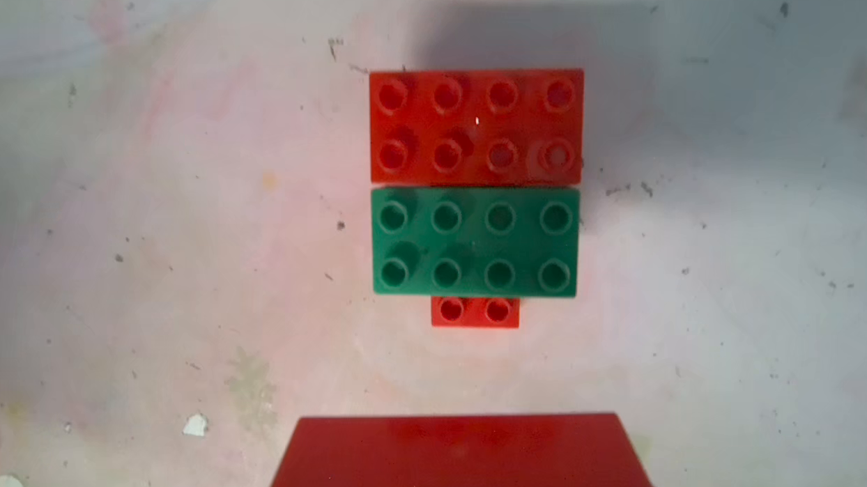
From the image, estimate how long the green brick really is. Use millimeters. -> Maybe 61 mm.
